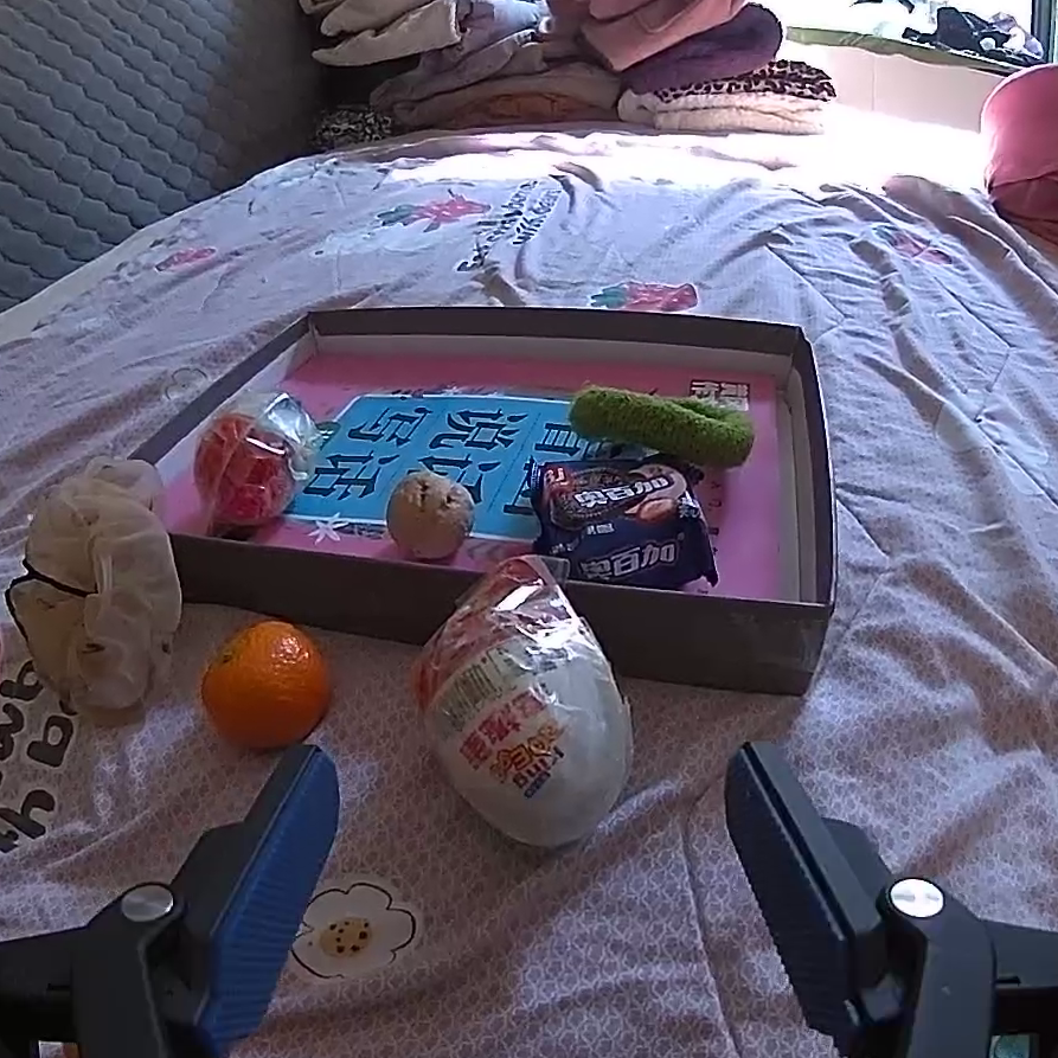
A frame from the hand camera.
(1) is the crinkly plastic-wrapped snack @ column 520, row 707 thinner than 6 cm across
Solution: yes
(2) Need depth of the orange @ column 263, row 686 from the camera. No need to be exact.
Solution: roughly 20 cm
